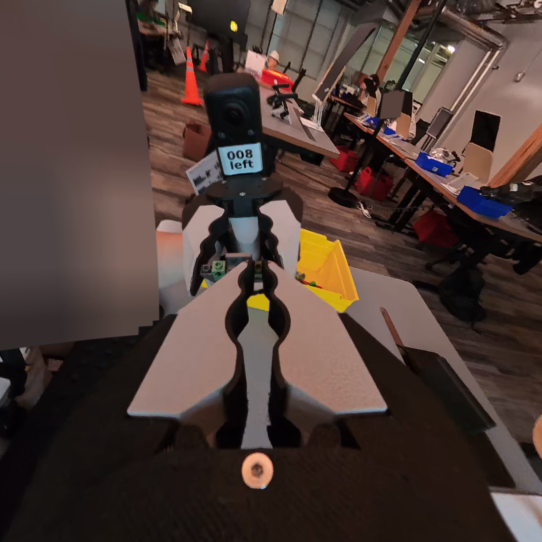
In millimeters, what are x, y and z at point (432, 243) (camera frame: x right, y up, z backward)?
(1861, 305, -3187)

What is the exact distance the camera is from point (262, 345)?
0.481 meters

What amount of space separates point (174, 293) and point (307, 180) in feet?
11.179

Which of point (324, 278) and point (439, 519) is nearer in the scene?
point (439, 519)

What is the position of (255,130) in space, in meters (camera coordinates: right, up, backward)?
(-0.014, 0.121, -0.240)

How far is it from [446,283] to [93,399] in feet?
8.761

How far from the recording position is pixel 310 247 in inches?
26.62

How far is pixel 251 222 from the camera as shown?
25.2 centimetres

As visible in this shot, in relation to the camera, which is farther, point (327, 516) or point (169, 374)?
point (169, 374)

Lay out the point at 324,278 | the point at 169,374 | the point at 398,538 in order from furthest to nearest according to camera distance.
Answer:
the point at 324,278, the point at 169,374, the point at 398,538

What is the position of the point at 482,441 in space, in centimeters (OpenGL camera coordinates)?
(37.8, -30.7, -47.7)

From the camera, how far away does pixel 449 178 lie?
2726mm

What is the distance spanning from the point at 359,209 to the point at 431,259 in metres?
1.016

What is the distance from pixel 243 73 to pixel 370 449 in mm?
262

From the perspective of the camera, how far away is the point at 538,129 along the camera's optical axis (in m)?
2.736

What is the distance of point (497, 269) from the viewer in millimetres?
3369

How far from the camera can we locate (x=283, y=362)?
0.076 m

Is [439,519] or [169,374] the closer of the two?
[439,519]

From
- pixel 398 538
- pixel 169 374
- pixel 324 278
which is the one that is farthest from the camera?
pixel 324 278

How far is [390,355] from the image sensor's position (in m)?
0.079

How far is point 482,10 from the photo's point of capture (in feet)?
16.687

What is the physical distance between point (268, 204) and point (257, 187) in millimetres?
35
